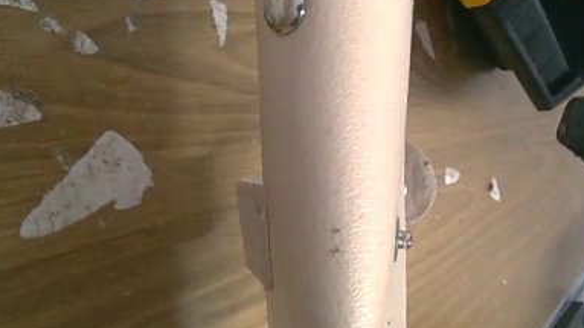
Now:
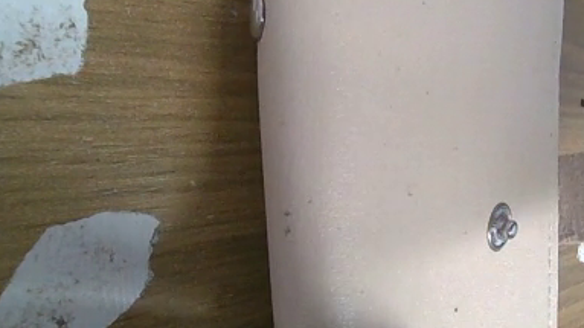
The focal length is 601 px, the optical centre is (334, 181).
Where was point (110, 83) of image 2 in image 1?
out of view
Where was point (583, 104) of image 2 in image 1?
hidden
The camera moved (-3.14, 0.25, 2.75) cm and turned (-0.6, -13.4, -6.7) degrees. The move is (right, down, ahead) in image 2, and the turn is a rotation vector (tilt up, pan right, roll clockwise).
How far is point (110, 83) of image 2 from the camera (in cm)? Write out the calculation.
Match in image 1: out of view, so can't triangulate
Depth by eye ~ 7.7 cm
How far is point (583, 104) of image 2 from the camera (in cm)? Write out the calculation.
Match in image 1: hidden, so can't triangulate
Depth by eye ~ 16.8 cm
